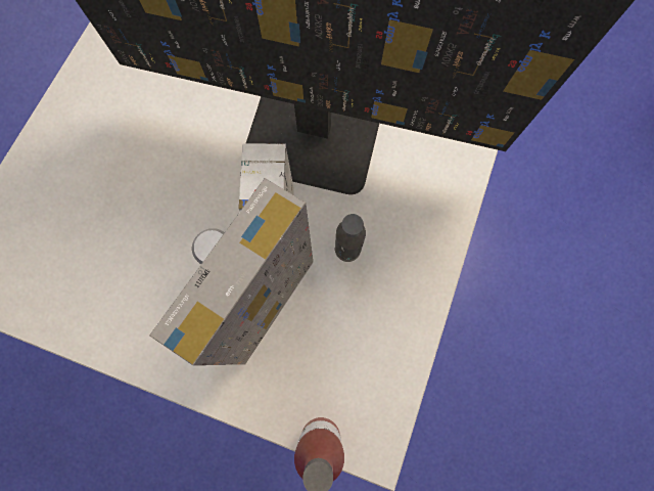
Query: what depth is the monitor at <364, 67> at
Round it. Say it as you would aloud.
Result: fifty-five centimetres
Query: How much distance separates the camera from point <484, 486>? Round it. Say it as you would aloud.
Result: one hundred thirty-three centimetres
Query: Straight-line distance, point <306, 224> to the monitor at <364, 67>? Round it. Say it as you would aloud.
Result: twenty-two centimetres
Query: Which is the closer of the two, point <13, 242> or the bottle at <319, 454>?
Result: the bottle at <319, 454>
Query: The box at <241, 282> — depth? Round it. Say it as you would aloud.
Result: forty-three centimetres
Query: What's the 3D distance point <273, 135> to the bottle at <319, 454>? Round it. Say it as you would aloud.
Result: fifty-two centimetres
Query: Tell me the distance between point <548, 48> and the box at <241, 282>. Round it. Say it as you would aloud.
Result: forty centimetres
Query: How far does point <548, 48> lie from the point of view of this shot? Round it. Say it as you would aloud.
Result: forty-five centimetres
